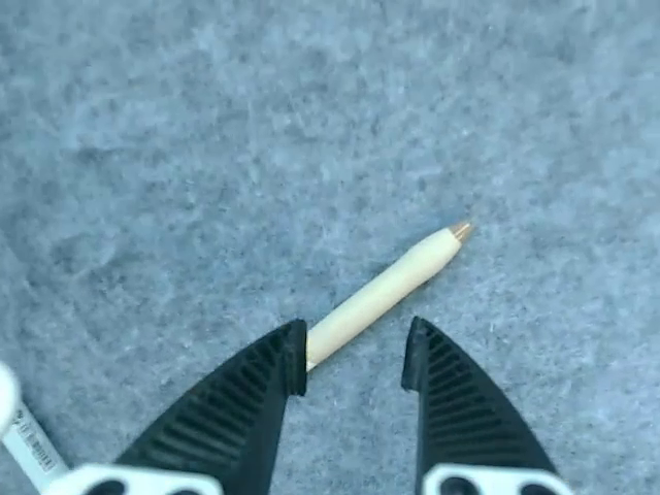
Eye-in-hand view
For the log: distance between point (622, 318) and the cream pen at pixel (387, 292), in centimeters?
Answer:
8 centimeters
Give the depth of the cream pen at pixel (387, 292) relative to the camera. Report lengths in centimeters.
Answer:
15 centimeters
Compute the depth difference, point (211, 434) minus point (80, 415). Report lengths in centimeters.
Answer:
-9 centimeters
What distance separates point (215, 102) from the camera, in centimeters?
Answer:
14 centimeters
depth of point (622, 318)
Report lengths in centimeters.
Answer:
16 centimeters
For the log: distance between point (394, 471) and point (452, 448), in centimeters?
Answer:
11 centimeters
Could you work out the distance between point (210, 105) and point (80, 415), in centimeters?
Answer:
13 centimeters
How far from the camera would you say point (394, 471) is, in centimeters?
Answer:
18 centimeters
